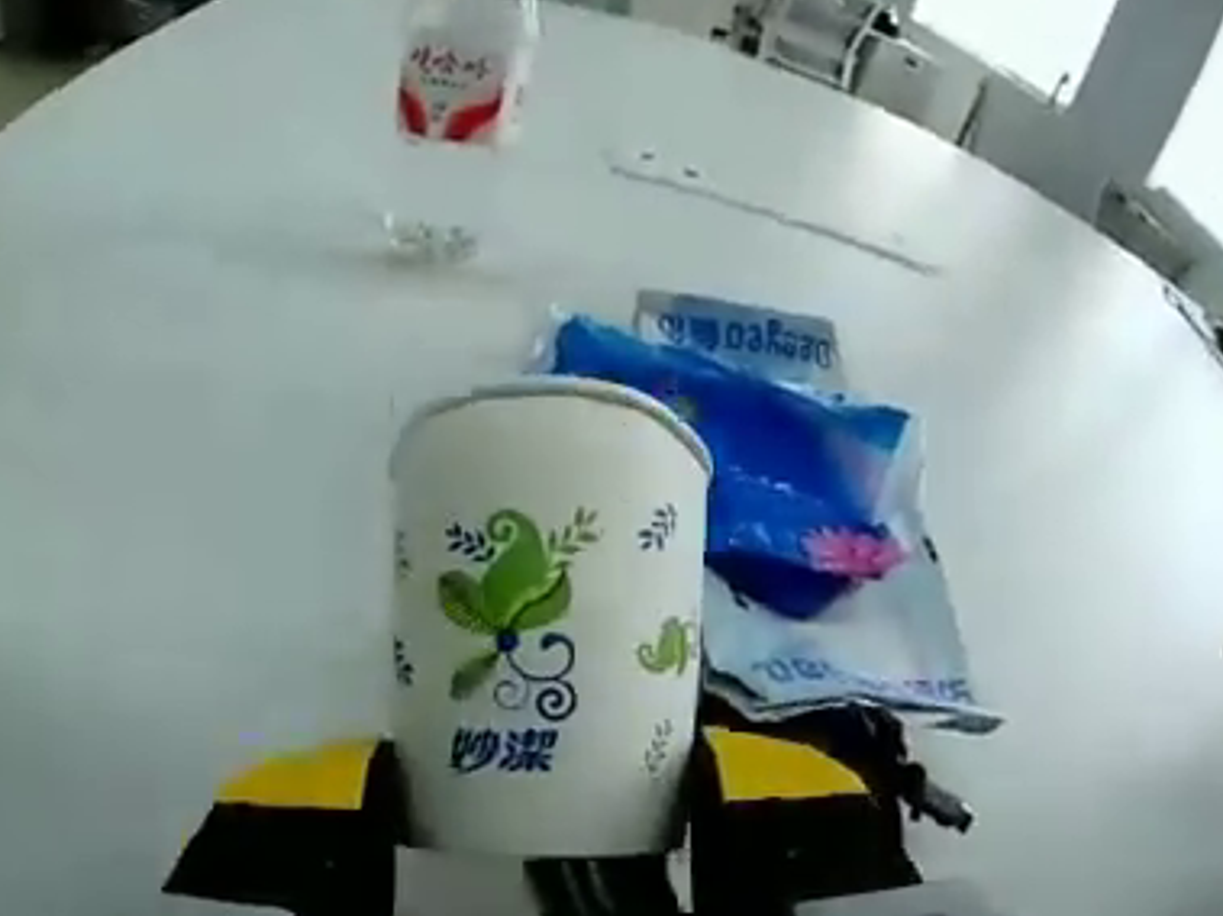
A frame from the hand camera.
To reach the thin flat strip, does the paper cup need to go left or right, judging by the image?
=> right
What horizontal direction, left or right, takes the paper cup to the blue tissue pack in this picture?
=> right
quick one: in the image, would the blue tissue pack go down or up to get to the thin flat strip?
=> up
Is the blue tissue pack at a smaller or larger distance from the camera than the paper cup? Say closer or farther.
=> farther
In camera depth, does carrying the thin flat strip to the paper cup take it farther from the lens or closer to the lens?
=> closer
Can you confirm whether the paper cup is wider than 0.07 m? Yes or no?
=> no
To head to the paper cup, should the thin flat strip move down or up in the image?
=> down
